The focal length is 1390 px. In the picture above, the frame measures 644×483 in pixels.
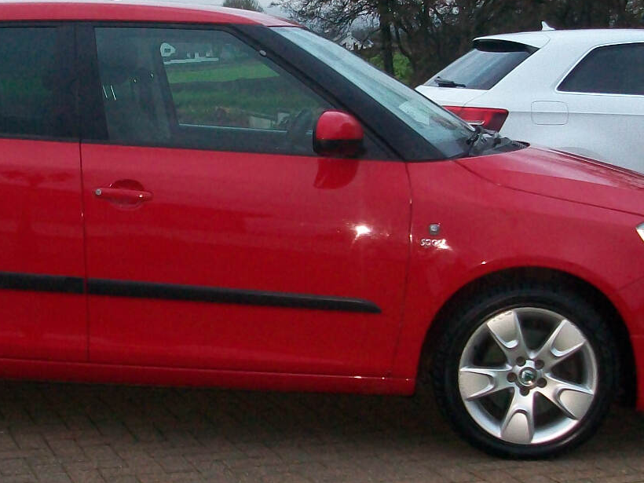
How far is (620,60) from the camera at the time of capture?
983 centimetres

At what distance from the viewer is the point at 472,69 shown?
397 inches

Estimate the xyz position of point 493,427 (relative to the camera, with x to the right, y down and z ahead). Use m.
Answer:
(0.65, 0.70, 5.35)

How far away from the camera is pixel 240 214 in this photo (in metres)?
5.18

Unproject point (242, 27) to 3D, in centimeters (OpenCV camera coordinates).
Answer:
(-31, -84, 546)

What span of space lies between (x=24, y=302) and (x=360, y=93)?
153cm

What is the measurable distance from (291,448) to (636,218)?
1609 mm

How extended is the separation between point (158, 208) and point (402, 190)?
92 cm

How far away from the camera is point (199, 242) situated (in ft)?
17.0

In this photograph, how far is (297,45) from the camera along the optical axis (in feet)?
18.0

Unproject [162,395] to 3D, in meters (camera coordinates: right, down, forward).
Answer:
(-0.73, 0.70, 6.33)

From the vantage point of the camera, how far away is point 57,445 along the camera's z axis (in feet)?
18.2

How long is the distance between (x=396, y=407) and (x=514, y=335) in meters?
1.11

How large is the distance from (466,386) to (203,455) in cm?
105

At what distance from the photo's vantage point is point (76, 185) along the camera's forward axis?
5.22m

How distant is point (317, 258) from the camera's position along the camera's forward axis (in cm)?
520

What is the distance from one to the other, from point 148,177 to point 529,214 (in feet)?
4.70

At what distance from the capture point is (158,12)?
5.48 metres
